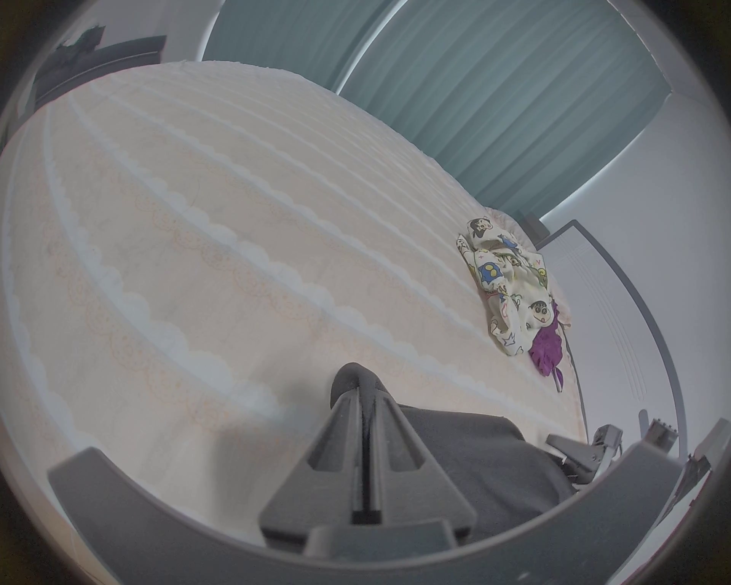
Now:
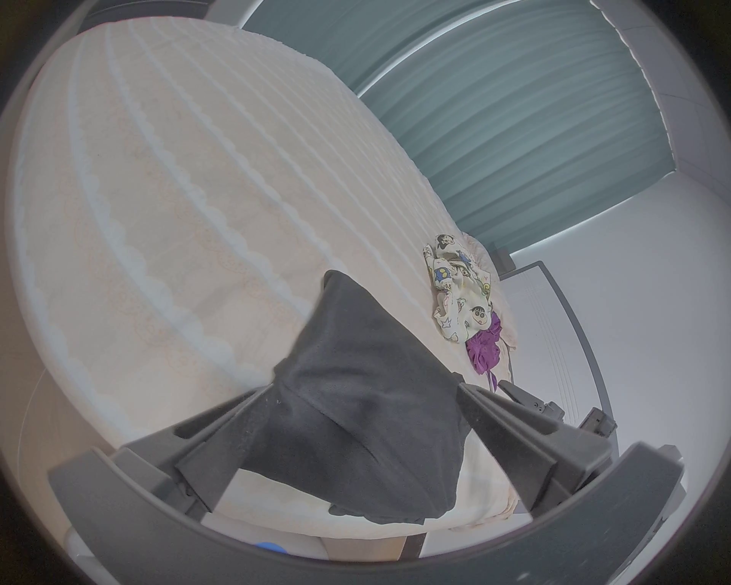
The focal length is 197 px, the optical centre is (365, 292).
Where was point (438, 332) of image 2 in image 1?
[499, 351]
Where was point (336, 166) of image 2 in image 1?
[321, 167]
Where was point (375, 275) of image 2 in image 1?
[409, 309]
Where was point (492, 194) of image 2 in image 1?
[505, 159]
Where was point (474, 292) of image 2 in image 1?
[529, 284]
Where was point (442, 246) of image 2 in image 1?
[479, 233]
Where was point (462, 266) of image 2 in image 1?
[509, 254]
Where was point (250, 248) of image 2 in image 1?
[191, 346]
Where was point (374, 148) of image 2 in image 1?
[367, 138]
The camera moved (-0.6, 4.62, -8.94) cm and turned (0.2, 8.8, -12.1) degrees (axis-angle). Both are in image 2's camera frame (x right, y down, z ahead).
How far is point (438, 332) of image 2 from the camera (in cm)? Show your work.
Match in image 1: (499, 351)
Lens distortion: too large to triangulate
Estimated depth ≈ 36.6 cm
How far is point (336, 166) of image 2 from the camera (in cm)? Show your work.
Match in image 1: (321, 167)
Lens distortion: too large to triangulate
Estimated depth ≈ 32.0 cm
